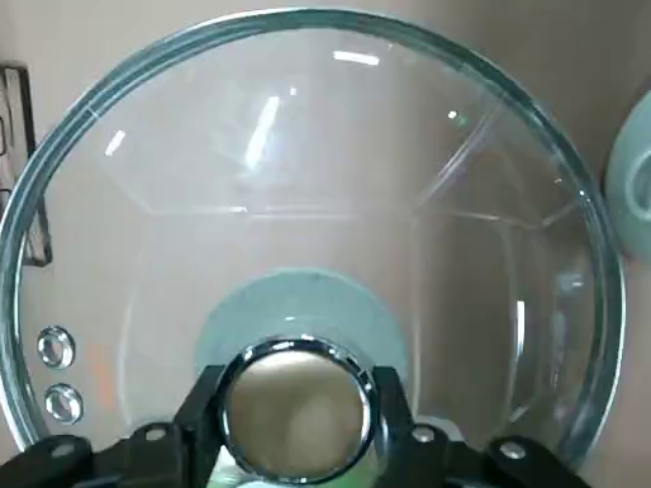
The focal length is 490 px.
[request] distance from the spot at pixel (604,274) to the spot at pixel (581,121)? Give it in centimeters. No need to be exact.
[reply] 39
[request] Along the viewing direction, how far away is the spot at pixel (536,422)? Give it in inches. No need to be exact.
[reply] 8
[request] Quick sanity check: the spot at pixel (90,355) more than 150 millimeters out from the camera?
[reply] yes
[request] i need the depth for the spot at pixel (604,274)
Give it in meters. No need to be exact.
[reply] 0.18
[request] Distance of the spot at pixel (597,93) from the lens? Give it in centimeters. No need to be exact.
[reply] 50
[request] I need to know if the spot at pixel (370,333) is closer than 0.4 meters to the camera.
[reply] yes
